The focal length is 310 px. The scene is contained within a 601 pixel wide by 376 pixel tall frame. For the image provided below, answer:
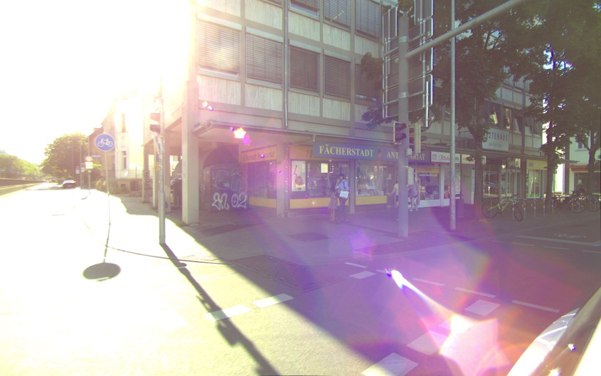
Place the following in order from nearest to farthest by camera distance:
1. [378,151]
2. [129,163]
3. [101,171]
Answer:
1. [378,151]
2. [129,163]
3. [101,171]

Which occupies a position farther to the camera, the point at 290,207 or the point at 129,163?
the point at 129,163

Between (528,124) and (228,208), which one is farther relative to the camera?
(528,124)

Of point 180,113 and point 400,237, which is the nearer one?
point 400,237

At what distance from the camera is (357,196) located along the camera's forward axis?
47.5 ft

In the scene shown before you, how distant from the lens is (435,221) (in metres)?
11.7

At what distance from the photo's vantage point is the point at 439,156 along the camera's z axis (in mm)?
15160

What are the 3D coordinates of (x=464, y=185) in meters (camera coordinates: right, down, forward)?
(11.02, 0.06, 20.33)

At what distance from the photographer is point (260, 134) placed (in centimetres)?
1038

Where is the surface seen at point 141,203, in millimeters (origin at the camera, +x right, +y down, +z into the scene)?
(-9524, 1109, 19132)

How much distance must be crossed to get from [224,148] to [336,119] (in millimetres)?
5739

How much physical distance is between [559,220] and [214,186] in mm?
14514

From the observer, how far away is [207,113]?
1066 cm

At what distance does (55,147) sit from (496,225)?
8696cm

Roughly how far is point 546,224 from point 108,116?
64.4m

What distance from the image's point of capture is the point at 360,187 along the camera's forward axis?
16115 millimetres

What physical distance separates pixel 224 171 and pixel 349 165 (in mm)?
5713

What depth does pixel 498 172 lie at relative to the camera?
24054 mm

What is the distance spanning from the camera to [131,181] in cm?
3039

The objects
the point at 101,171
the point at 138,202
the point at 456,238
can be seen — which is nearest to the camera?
the point at 456,238

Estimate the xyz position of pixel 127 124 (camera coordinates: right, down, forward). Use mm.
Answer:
(-17028, -5805, 31242)

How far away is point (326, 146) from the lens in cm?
1138

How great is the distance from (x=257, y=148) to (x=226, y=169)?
5.67 feet
